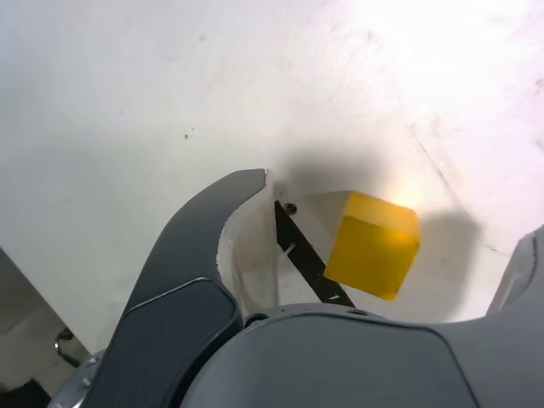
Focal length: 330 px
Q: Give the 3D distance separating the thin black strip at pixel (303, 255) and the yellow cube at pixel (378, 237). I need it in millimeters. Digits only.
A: 75
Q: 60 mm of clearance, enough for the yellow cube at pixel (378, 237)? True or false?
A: true
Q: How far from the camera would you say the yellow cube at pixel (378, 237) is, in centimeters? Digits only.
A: 17
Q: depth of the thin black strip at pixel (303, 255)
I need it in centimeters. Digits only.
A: 24
